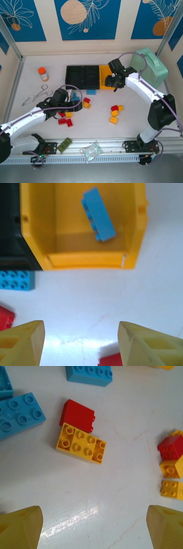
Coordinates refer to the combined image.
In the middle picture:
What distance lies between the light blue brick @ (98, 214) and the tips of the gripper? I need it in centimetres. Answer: 14.3
